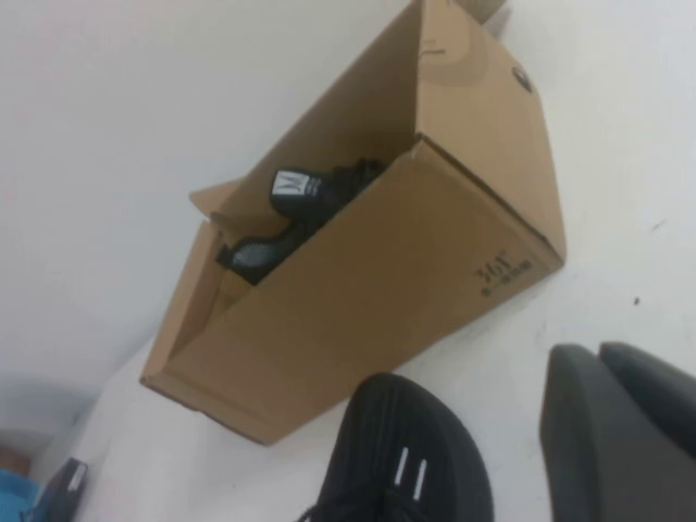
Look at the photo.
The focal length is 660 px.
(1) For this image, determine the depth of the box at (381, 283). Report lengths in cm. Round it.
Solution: Roughly 41 cm.
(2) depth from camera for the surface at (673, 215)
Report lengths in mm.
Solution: Roughly 348 mm.
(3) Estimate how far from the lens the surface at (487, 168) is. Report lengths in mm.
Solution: Its depth is about 372 mm.
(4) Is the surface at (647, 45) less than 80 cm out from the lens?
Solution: Yes
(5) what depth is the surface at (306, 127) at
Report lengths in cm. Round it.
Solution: The camera is 56 cm from the surface at (306, 127).
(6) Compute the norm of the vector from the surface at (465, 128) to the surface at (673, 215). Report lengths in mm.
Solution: I get 119 mm.
